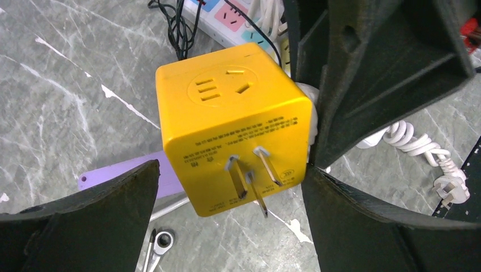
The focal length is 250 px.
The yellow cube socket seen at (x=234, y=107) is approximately 5.8 centimetres in width.
